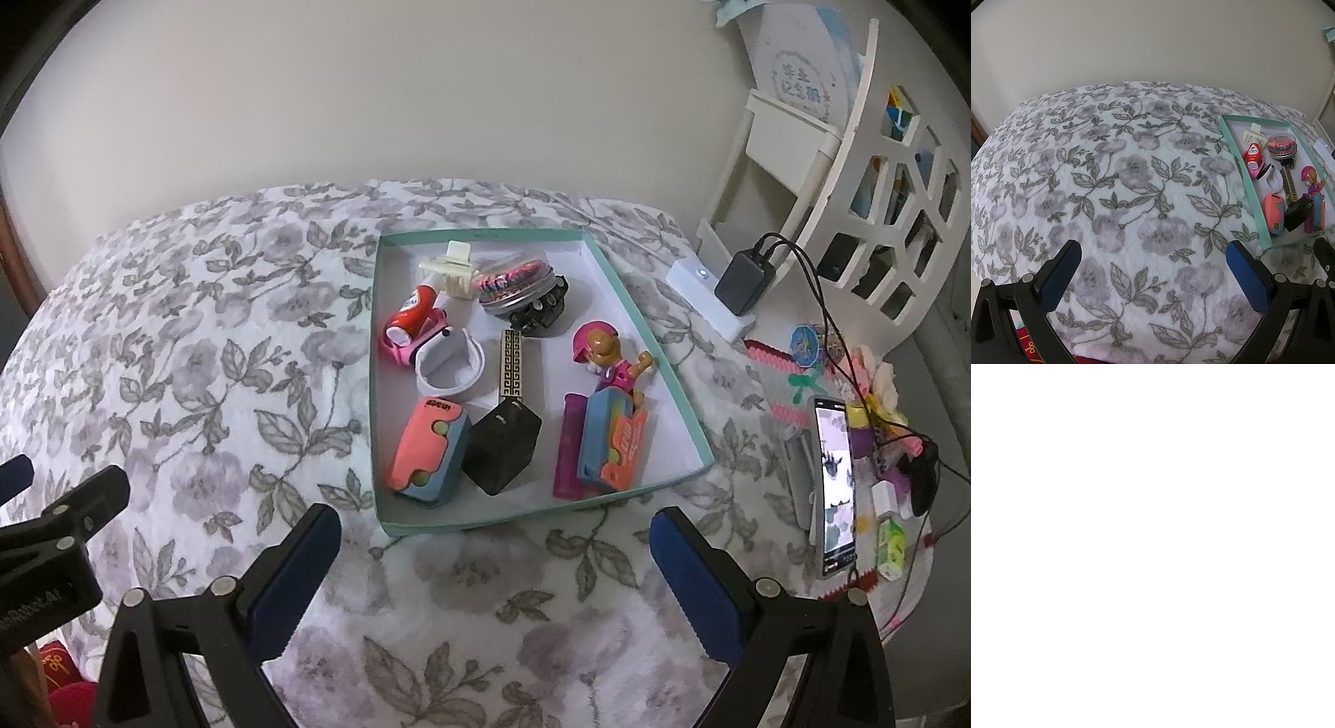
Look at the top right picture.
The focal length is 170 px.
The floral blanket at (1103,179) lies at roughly 30.4 cm from the camera.
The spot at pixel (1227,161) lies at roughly 31.5 cm from the camera.
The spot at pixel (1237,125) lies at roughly 37.2 cm from the camera.
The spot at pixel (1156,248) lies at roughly 23.0 cm from the camera.
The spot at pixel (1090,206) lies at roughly 27.3 cm from the camera.
